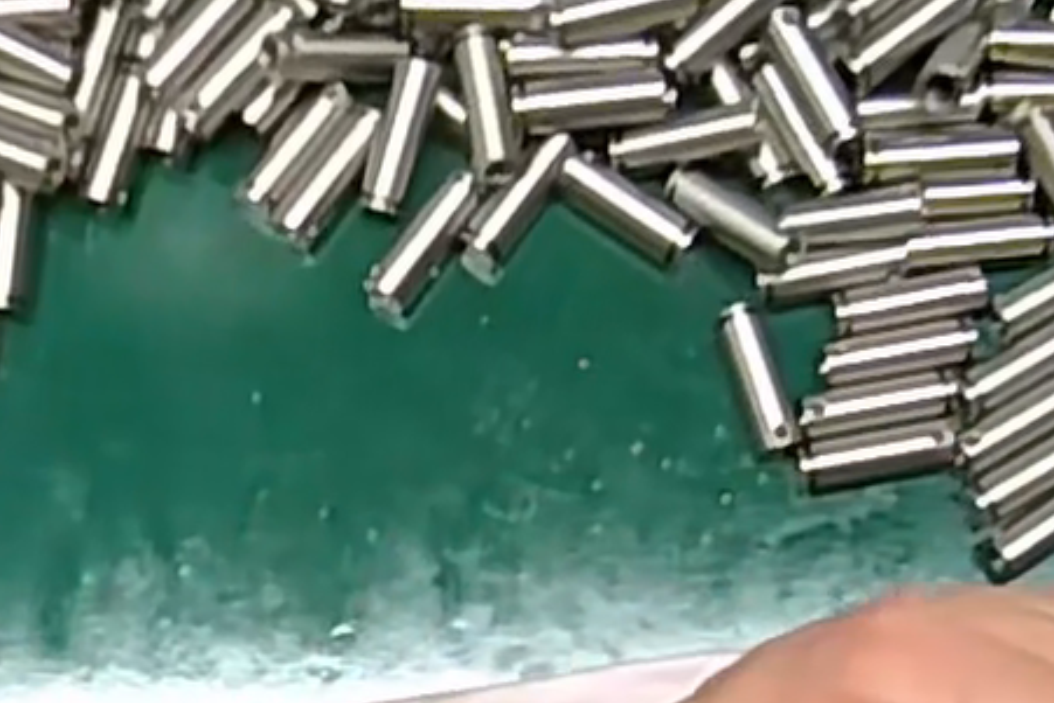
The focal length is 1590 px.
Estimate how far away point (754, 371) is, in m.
0.252
